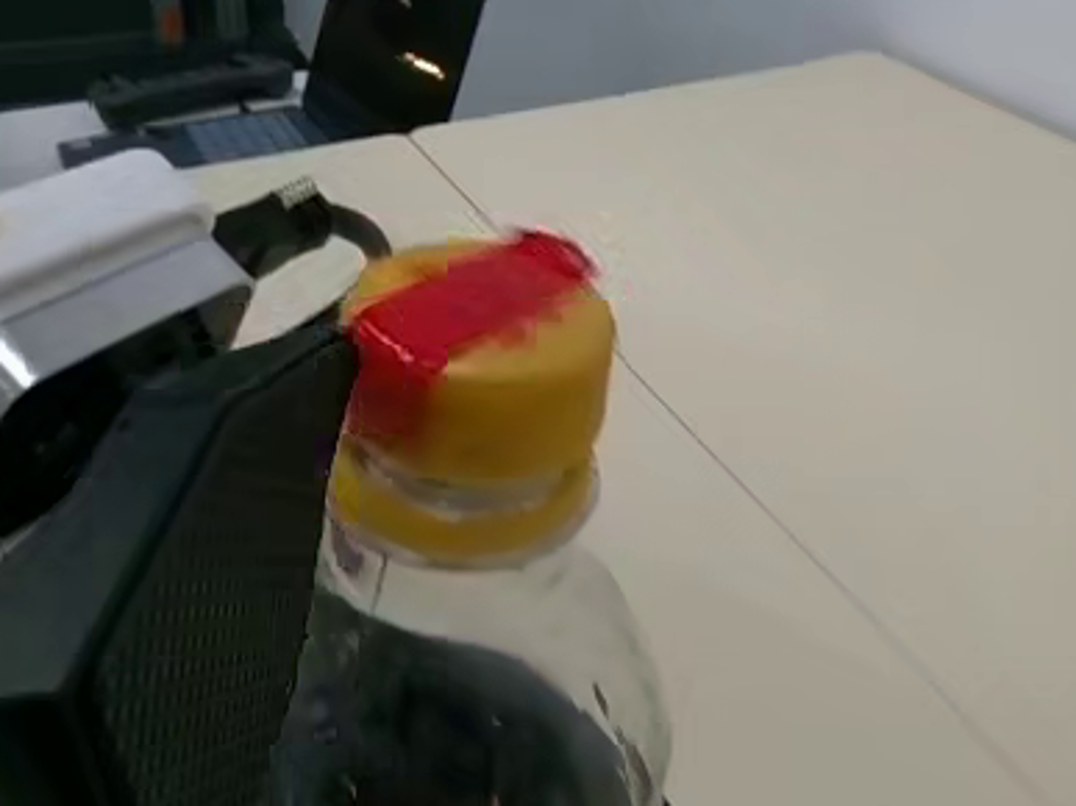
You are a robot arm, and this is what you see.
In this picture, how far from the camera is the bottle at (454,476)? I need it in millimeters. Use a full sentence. The camera is separated from the bottle at (454,476) by 106 millimeters.
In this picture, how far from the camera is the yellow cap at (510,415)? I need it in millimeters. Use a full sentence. The camera is separated from the yellow cap at (510,415) by 104 millimeters.
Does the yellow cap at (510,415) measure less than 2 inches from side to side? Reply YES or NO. YES.
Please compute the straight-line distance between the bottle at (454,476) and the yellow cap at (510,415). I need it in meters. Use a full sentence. Between the bottle at (454,476) and the yellow cap at (510,415), the distance is 0.008 meters.
